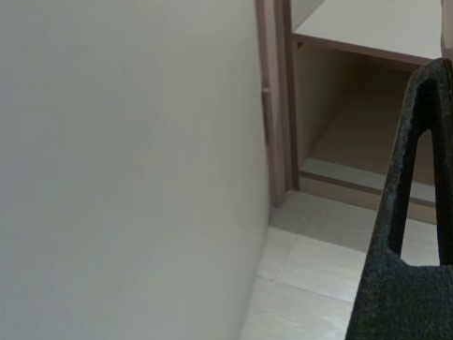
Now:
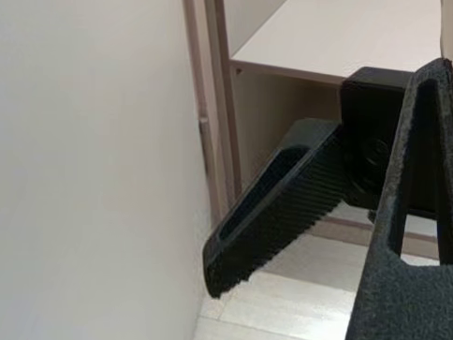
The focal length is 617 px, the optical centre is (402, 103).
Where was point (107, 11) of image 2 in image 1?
out of view
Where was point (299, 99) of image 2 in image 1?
[354, 73]
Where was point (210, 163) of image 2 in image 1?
[269, 132]
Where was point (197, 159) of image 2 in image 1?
[259, 128]
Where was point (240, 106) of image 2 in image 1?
[299, 78]
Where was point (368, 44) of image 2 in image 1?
[418, 19]
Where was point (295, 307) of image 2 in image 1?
[345, 273]
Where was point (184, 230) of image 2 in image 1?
[245, 199]
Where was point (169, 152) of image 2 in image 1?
[237, 118]
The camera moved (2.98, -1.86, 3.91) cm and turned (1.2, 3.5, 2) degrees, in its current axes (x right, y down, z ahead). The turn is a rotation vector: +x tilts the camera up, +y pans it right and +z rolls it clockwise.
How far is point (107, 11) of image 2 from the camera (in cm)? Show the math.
In image 1: out of view, so can't triangulate
Estimated depth ≈ 71.9 cm
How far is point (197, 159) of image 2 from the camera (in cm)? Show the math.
In image 1: (259, 128)
Lens distortion: small
Corrected for the turn = (259, 128) rotated by (-1.2, -3.5, -2) degrees = (220, 147)
Shift in x = 220 - 197 = 23 px
Pixels from centre = 220 - 402 = -182 px
Depth = (focal length × move right - pixels from centre × move ahead) / shift = (617 × 2.98 - (-182) × 3.91) / 23 = (1838.66 - (-711.62)) / 23 = 2550.28 / 23 = 110.9 cm
